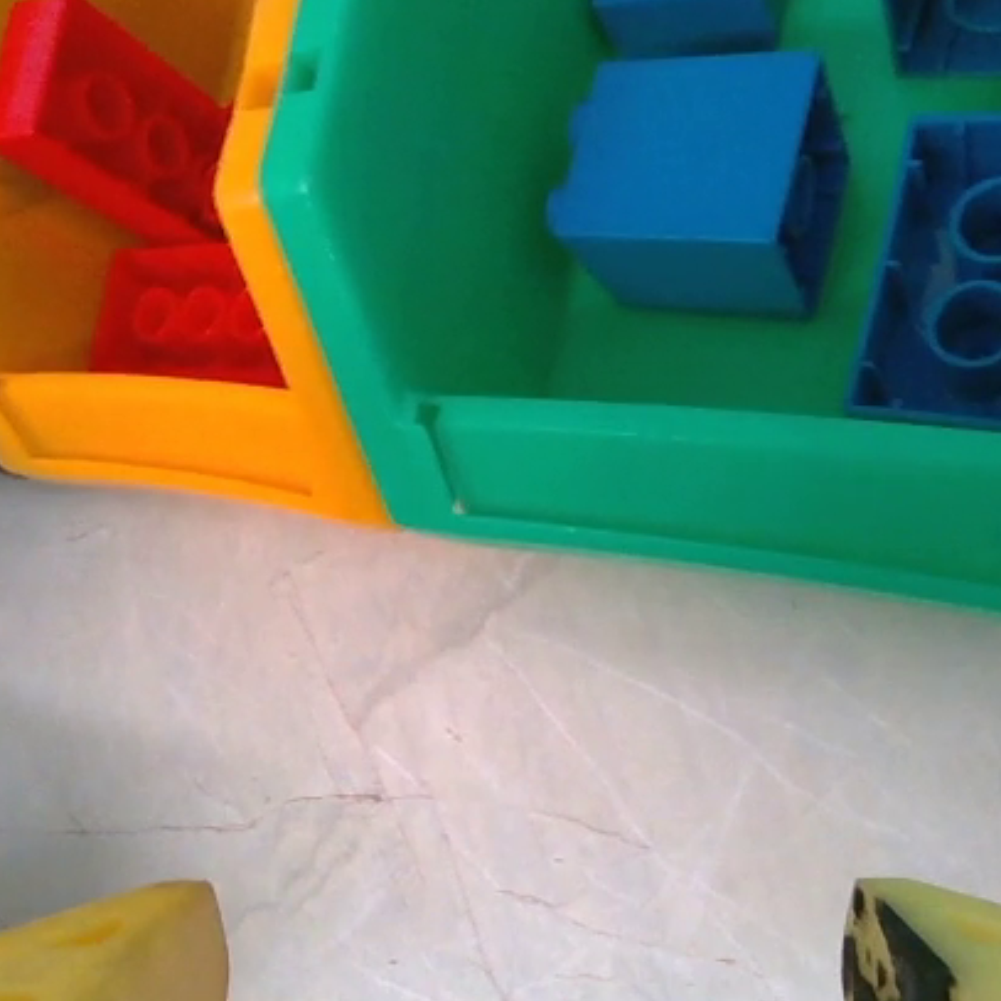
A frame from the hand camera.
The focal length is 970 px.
Query: Would you mind estimating how wide the blue lego at pixel (x=702, y=195) is, in centimeters?
Result: That'd be about 4.8 cm.
Query: Which is the far one, the blue lego at pixel (x=702, y=195) or the blue brick at pixel (x=652, y=11)?
Result: That would be the blue brick.
Query: Tell me the distance between the camera and the green container at pixel (x=525, y=409). Report lengths in centimeters.
Result: 14.8 cm.
